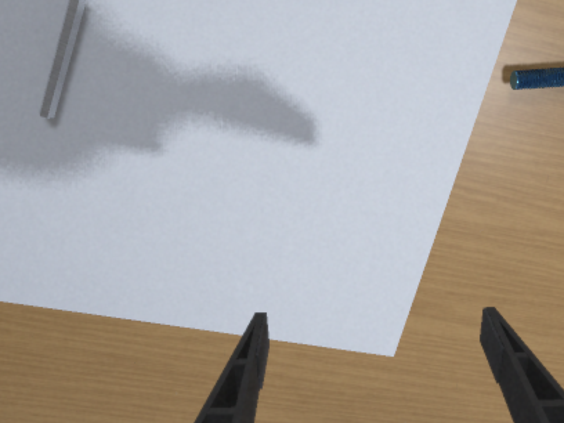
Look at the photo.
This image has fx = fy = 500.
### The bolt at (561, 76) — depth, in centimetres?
23.0 centimetres

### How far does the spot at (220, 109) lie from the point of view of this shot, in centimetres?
25.9 centimetres

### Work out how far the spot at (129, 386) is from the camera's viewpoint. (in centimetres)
34.9 centimetres

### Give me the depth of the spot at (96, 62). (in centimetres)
25.2 centimetres

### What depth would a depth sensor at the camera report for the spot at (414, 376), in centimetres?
33.7 centimetres

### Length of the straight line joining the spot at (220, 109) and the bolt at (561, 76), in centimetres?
17.3 centimetres

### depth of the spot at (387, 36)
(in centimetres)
23.7 centimetres

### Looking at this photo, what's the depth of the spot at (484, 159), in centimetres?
26.4 centimetres

